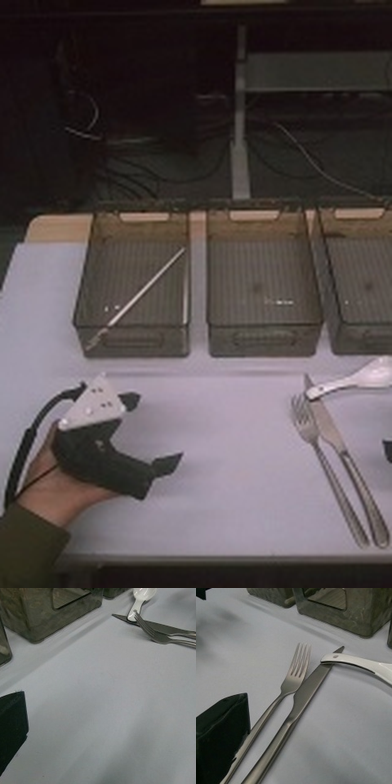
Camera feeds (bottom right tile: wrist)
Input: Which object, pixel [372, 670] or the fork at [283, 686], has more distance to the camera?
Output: fork at [283, 686]
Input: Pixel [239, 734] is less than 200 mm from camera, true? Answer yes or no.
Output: Yes
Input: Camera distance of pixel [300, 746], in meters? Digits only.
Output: 0.158
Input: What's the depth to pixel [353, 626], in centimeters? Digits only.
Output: 22.9
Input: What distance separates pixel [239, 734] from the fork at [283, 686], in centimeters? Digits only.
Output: 13.1
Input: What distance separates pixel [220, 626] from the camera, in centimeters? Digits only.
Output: 35.8
